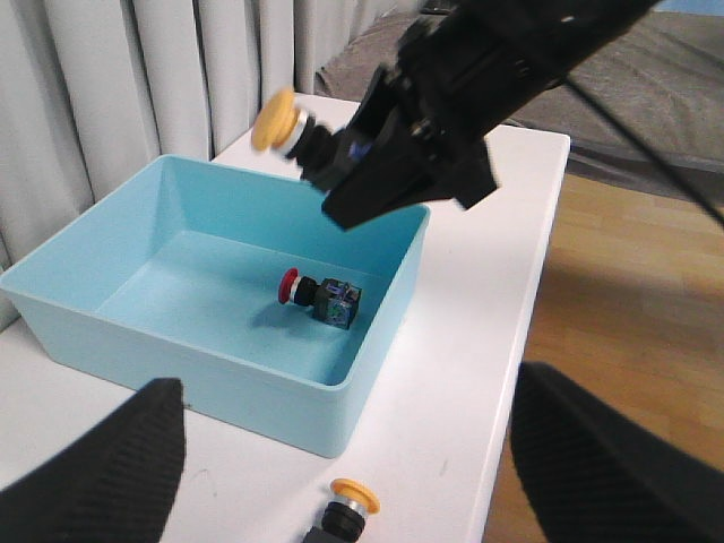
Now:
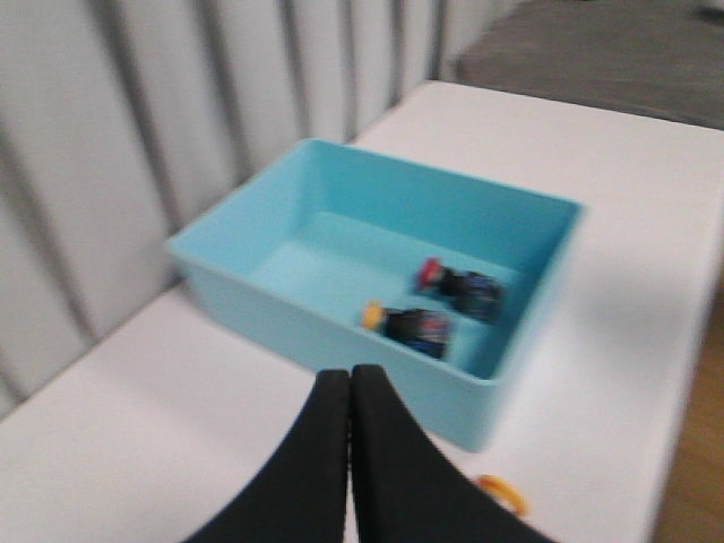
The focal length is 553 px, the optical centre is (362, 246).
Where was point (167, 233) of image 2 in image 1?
[2, 266]
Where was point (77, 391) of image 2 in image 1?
out of view
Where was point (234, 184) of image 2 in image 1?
[82, 208]
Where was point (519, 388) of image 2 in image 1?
[378, 388]
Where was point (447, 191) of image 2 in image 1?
[304, 203]
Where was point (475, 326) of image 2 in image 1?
[334, 332]
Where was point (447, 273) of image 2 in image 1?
[311, 282]
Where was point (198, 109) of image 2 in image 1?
[28, 131]
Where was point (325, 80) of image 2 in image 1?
[176, 96]
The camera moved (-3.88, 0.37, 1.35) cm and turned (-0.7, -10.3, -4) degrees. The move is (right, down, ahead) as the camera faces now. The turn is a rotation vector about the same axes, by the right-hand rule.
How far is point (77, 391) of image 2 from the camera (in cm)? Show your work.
Match in image 1: out of view, so can't triangulate
Depth ~ 48.3 cm
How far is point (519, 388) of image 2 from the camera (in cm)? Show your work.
Match in image 1: (378, 388)
Lens distortion: small
Without the rotation = (378, 388) rotated by (0.7, 10.3, 4) degrees = (469, 388)
Disparity in x = 469 - 519 = -50 px
Pixels from centre = 469 - 362 = 107 px
Depth = (focal length * move right - pixels from centre * move ahead) / disparity = (553 * (-3.88) - 107 * 1.35) / (-50) = (-2145.64 - 144.45) / (-50) = -2290.09 / (-50) = 45.8 cm
